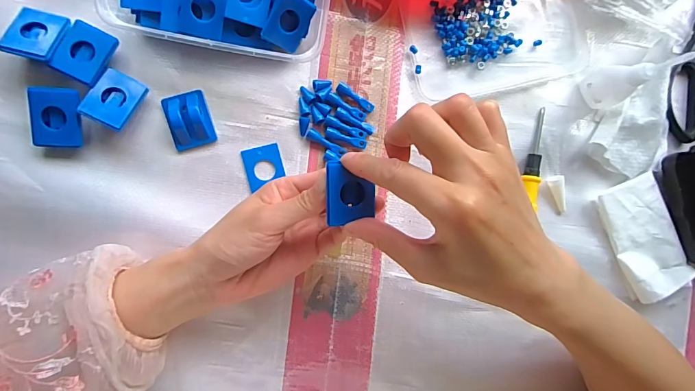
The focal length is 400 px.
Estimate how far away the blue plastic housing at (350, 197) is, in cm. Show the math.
Opposite edges: (340, 161), (340, 226)
True span ≈ 4.4 cm
Apparent span = 226 − 161 = 65 px
Depth = focal length × true span ÷ apparent span = 400 × 4.4 ÷ 65 = 27.1 cm
